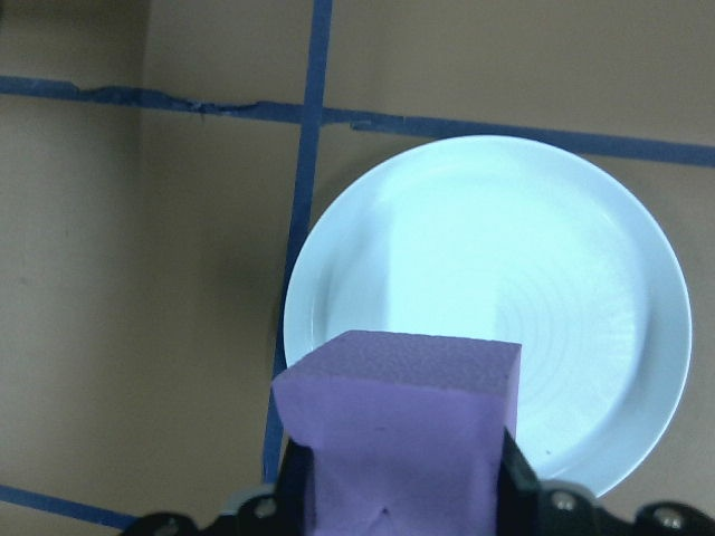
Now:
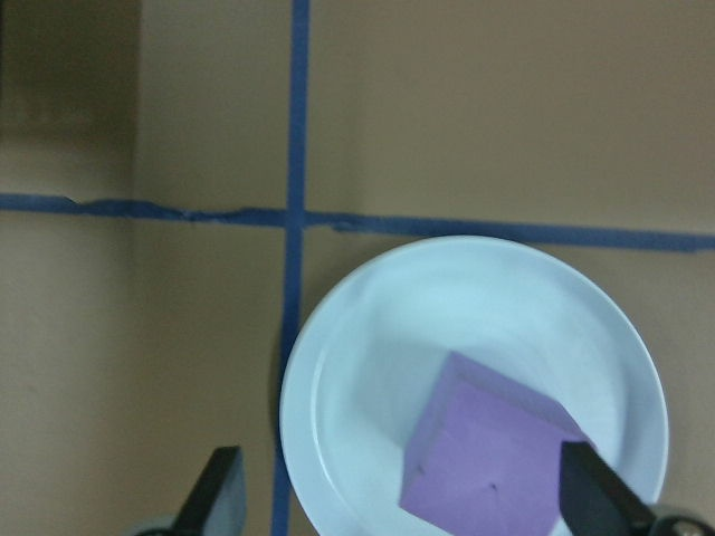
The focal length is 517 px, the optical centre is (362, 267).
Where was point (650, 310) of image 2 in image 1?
[681, 226]
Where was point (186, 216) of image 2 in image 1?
[196, 107]
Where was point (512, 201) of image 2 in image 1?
[543, 104]
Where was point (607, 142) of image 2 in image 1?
[649, 44]
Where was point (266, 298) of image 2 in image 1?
[277, 198]
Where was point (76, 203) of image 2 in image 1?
[81, 90]
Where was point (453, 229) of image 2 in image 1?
[478, 131]
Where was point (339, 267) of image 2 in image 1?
[355, 167]
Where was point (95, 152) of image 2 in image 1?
[103, 35]
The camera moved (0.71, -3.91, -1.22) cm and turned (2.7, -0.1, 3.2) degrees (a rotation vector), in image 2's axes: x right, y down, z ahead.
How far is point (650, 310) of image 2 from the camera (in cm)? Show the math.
Match in image 1: (681, 226)
Lens distortion: small
With the camera's turn undone = (681, 226) rotated by (-2.7, 0.1, -3.2) degrees = (679, 233)
Shift in y = 233 - 310 = -77 px
Pixels from centre = 233 - 267 = -34 px
Depth = (focal length × move down - pixels from centre × move ahead) / shift = (517 × (-3.91) - (-34) × (-1.22)) / (-77) = (-2021.47 - 41.48) / (-77) = -2062.95 / (-77) = 26.8 cm
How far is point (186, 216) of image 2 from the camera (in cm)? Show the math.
Match in image 1: (196, 107)
Lens distortion: small
With the camera's turn undone = (196, 107) rotated by (-2.7, 0.1, -3.2) degrees = (191, 143)
Shift in y = 143 - 216 = -73 px
Pixels from centre = 143 - 267 = -124 px
Depth = (focal length × move down - pixels from centre × move ahead) / shift = (517 × (-3.91) - (-124) × (-1.22)) / (-73) = (-2021.47 - 151.28) / (-73) = -2172.75 / (-73) = 29.8 cm
